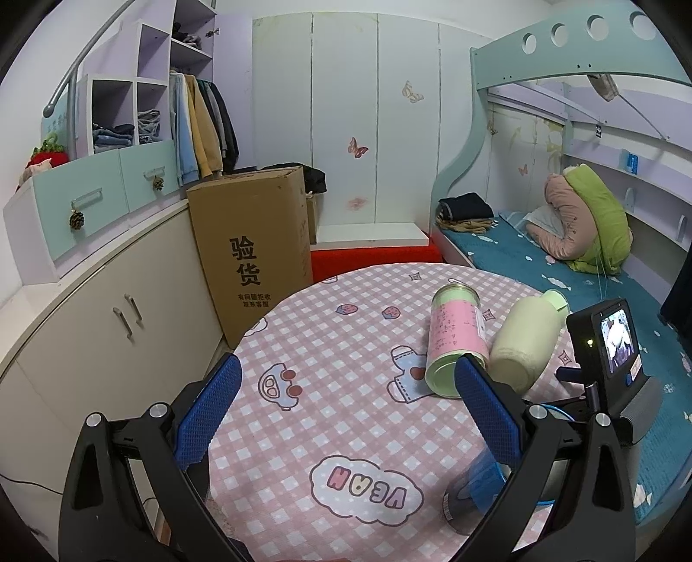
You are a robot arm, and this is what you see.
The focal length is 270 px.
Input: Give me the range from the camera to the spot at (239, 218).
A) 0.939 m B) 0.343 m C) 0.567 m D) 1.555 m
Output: A)
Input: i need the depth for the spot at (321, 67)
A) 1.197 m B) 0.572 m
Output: A)
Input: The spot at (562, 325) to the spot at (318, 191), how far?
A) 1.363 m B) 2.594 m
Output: A)
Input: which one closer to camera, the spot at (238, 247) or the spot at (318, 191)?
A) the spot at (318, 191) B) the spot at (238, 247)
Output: B)
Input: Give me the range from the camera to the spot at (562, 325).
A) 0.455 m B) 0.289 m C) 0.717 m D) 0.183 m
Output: B)
